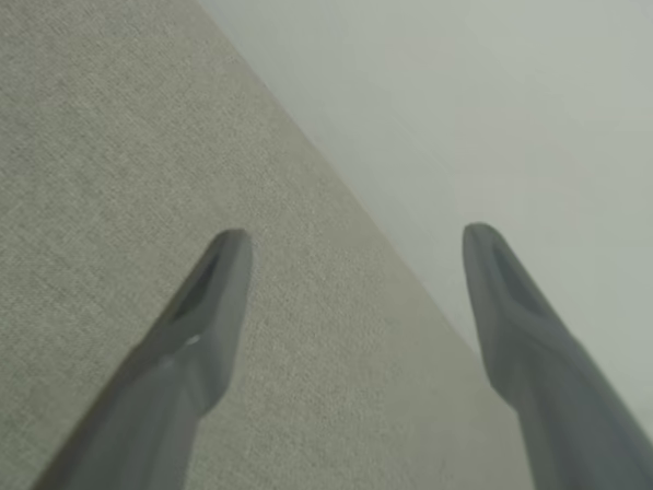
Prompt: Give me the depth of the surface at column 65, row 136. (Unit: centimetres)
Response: 23.4

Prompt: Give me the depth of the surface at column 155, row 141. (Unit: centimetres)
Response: 27.8

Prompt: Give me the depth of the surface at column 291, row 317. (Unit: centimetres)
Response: 31.1

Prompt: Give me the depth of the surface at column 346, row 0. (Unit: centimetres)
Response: 53.1

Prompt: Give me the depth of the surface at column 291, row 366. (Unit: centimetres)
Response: 29.3

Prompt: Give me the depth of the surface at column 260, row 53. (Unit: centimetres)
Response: 57.7

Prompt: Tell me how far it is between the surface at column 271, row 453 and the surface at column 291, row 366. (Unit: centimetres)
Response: 4.7

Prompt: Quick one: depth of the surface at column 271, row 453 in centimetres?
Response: 26.0

